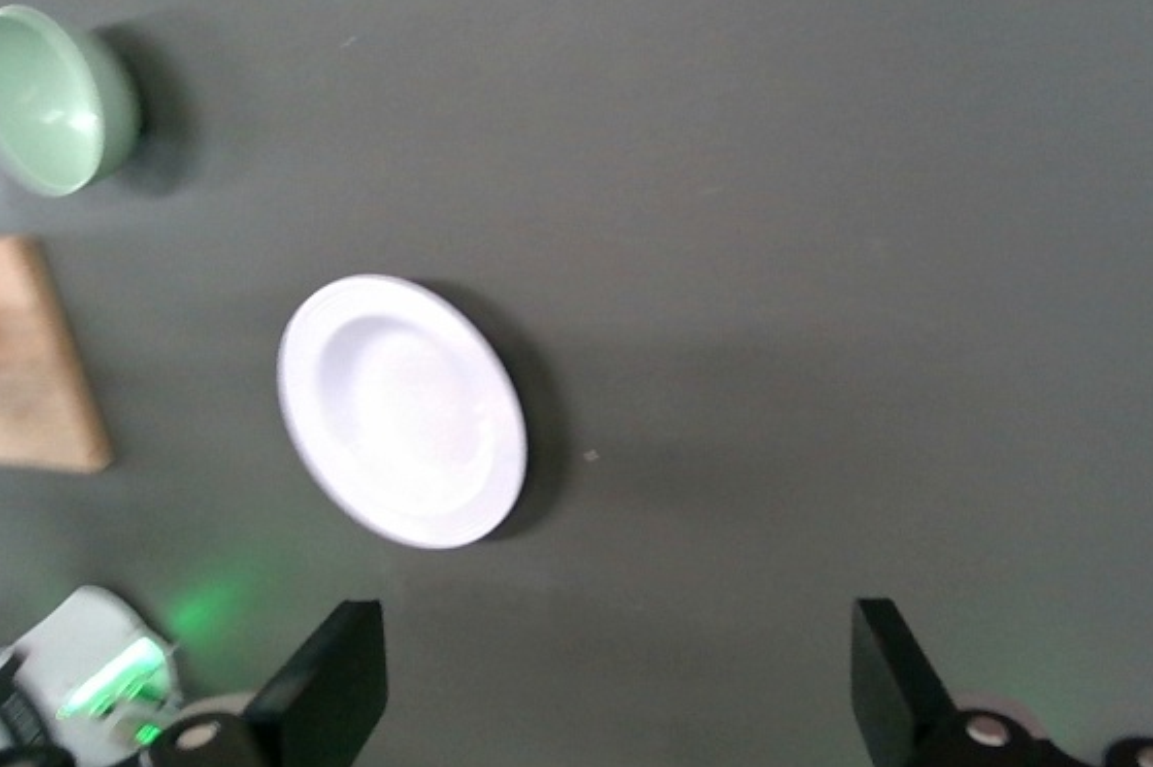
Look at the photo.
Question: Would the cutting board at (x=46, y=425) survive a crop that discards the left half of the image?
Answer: no

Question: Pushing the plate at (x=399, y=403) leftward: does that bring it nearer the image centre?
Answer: no

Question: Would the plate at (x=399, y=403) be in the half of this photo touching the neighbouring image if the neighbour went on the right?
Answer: no

